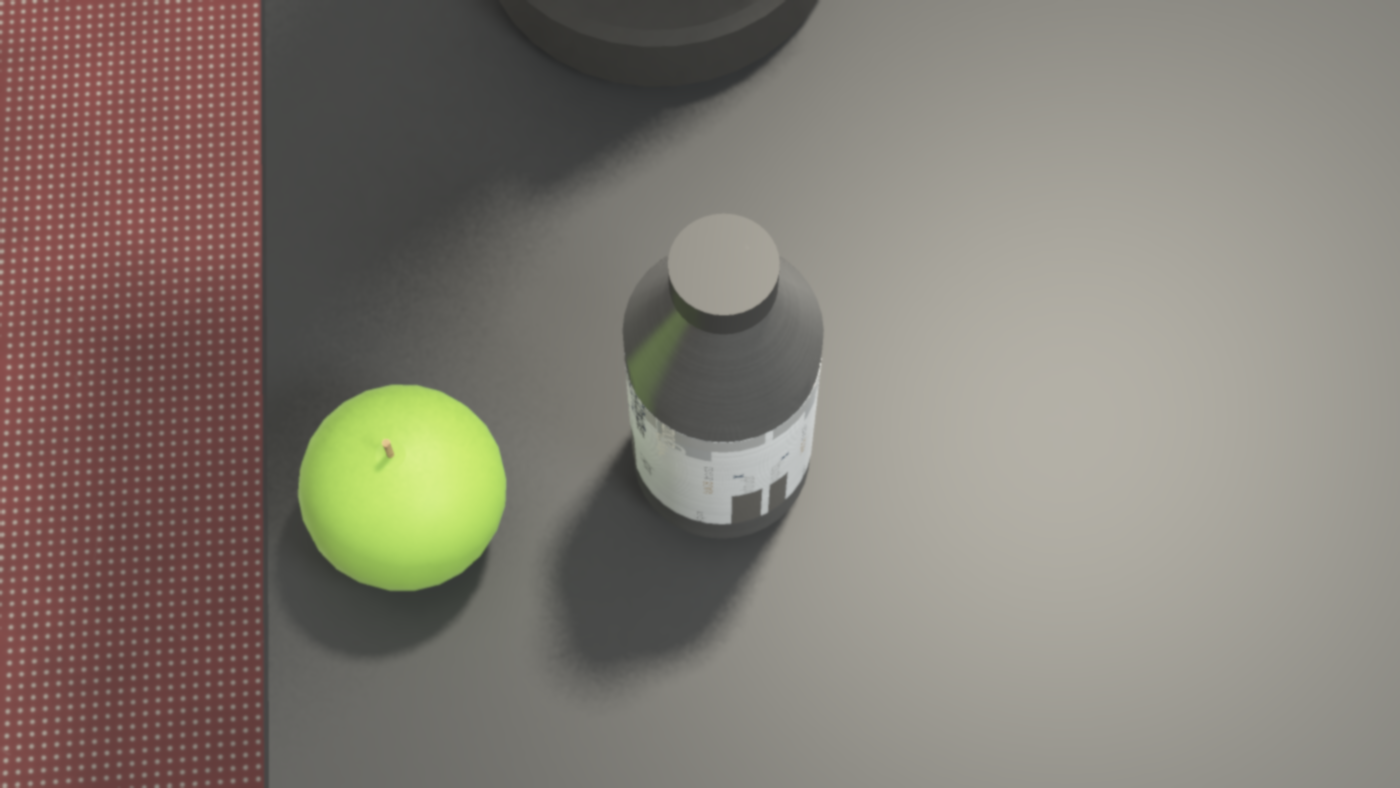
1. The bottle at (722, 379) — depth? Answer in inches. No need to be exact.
25 in
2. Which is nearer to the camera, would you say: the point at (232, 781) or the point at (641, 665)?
the point at (641, 665)
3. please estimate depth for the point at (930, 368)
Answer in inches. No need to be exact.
30 in
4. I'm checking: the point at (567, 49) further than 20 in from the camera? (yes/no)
yes
